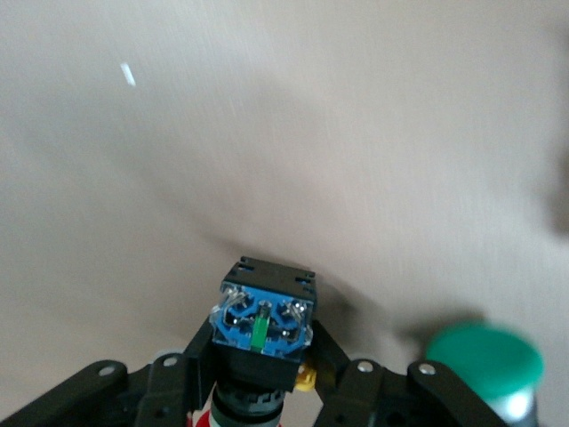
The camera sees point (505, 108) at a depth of 127mm.
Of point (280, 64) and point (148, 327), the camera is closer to point (280, 64).
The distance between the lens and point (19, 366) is 169mm.
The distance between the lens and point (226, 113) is 139mm.
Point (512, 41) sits 124mm from the camera.
